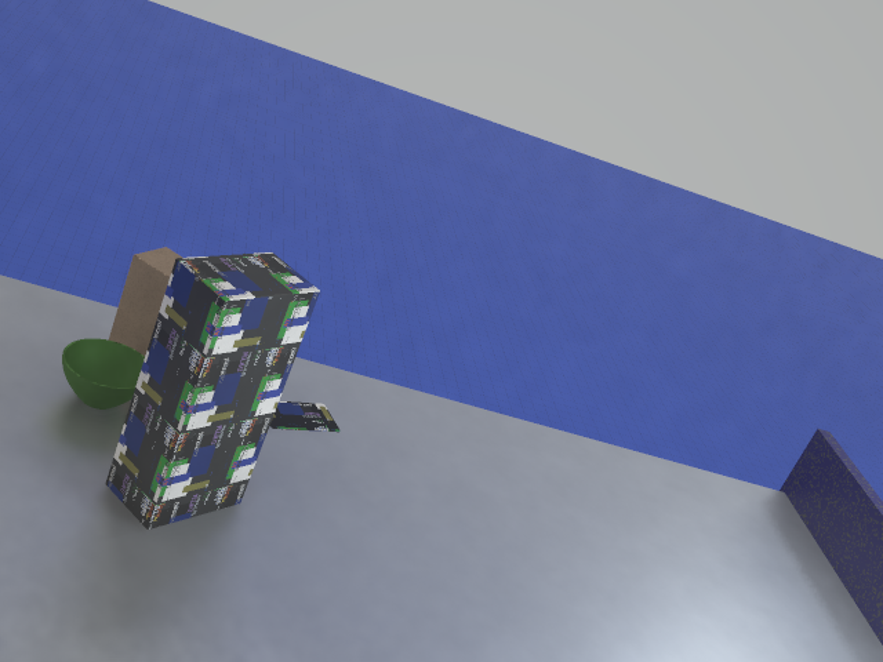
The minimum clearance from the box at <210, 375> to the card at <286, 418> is 0.122 metres.
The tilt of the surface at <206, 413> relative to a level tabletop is 90°.
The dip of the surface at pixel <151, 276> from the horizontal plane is 89°.
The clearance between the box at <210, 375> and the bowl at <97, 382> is 0.077 metres.
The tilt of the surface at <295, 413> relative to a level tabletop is 0°.
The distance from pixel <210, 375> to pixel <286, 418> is 0.313 metres.
